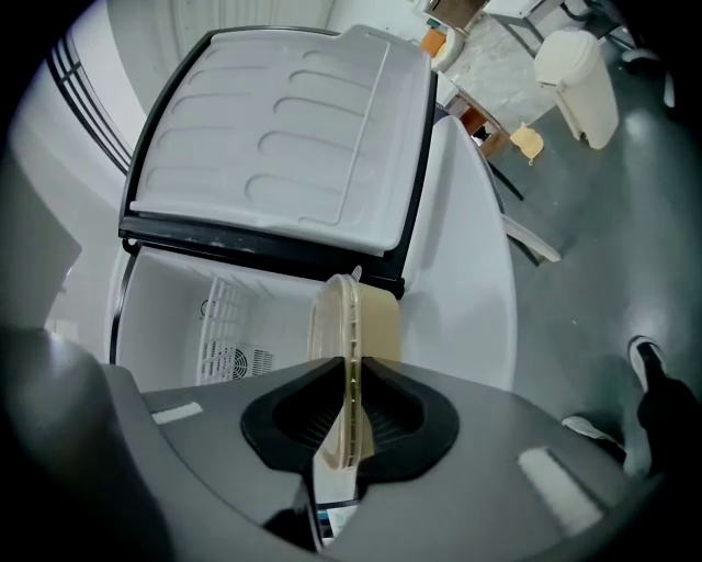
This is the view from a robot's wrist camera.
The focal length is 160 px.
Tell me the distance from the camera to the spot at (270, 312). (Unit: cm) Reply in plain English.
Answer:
About 38.8 centimetres.
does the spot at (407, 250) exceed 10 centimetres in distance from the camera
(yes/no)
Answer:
Yes
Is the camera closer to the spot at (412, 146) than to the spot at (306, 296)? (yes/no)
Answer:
Yes
